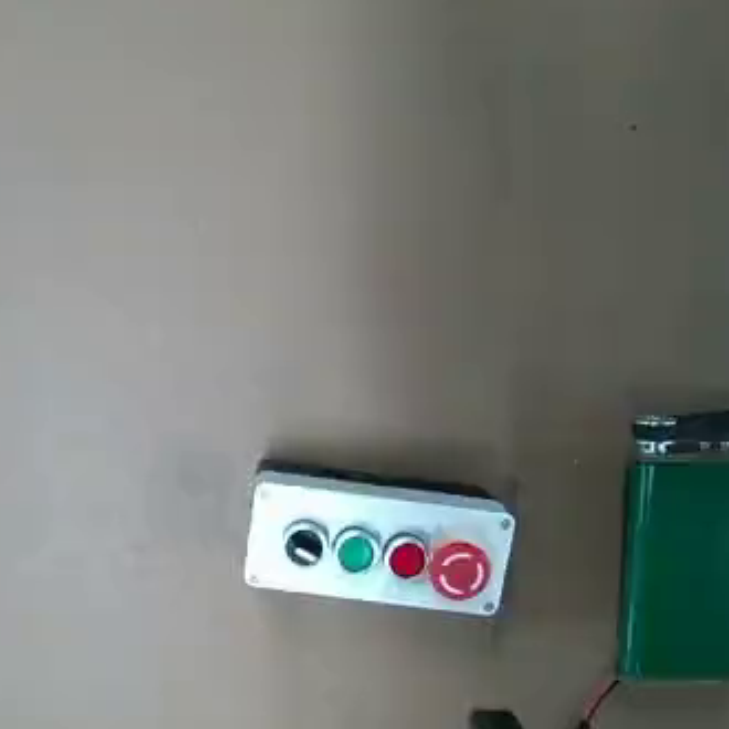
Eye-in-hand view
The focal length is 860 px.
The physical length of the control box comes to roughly 17.0 cm.
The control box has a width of 7.9 cm.
